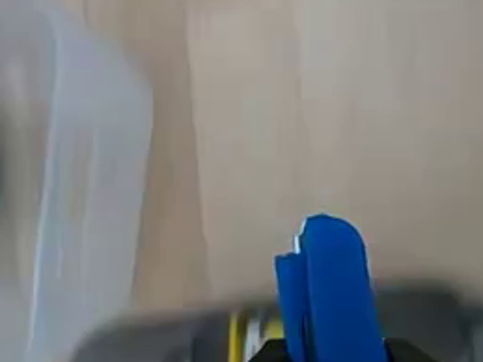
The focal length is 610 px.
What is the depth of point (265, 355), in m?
0.097
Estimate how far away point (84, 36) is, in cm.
26.9
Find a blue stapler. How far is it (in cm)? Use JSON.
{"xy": [329, 334], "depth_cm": 9.8}
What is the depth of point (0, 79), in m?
0.281
